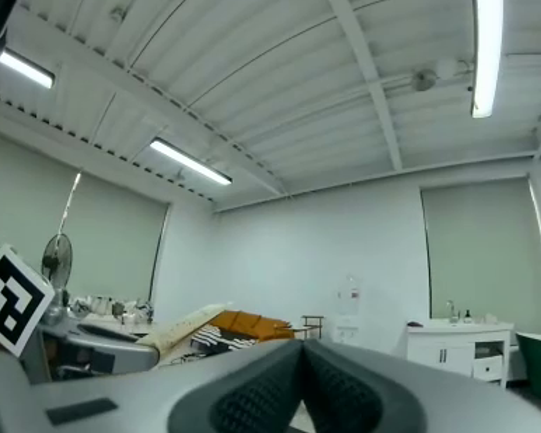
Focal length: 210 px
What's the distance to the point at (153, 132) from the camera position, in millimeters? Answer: ~2657 millimeters
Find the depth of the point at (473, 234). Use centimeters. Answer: ~188.8 centimeters
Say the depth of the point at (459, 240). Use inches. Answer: ~78.0 inches
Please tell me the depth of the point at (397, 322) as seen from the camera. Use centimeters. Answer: ~208.8 centimeters
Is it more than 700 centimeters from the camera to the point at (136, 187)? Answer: no
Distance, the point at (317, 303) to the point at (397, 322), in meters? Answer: ~1.127 meters
